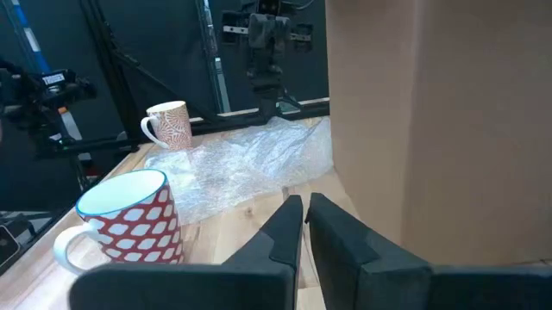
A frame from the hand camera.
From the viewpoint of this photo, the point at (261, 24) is 49.2 cm away.
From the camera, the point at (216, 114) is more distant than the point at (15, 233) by 41.1 cm.
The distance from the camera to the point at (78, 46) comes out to 70.1 cm.
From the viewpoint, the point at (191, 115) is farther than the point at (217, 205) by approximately 35.1 cm.
